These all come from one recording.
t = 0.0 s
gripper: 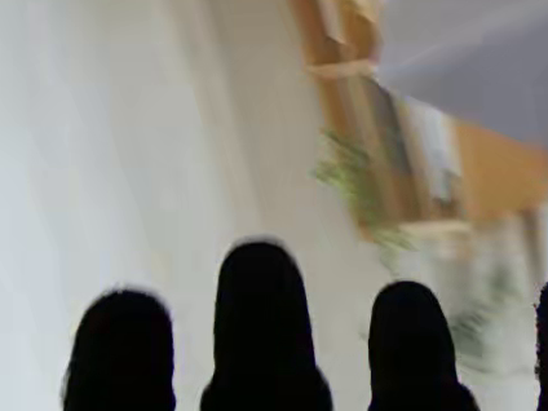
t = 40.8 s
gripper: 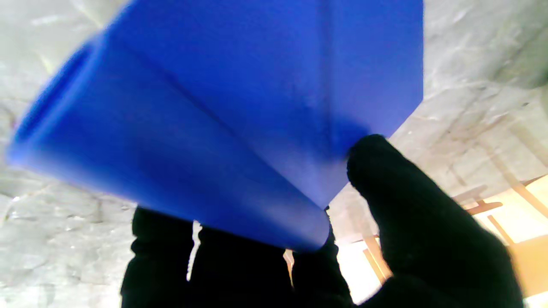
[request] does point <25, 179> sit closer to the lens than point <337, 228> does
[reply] Yes
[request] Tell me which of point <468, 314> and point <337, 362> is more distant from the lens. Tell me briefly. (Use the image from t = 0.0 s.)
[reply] point <468, 314>
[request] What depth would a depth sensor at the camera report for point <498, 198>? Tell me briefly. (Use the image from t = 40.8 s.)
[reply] Somewhere near 33 centimetres.
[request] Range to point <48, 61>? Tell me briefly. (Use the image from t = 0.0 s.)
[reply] 39 centimetres or so.
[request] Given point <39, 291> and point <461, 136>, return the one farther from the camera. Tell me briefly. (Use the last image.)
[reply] Point <39, 291> is more distant.
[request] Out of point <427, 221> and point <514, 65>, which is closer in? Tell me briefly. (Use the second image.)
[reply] Point <427, 221>.
